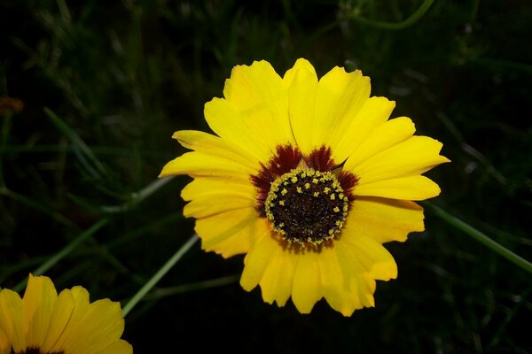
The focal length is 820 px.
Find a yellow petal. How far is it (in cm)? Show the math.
Pixel: (253, 110)
Edge pixels: (246, 65), (261, 160)
Apparent size = √((261 - 246)² + (160 - 65)²) = 96 px
True size ≈ 1.5 cm
Depth = focal length · true size / apparent size = 820 · 1.5 / 96 = 12.8 cm
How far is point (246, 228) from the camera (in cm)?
13.3
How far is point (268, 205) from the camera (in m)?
0.133
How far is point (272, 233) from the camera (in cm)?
13.5
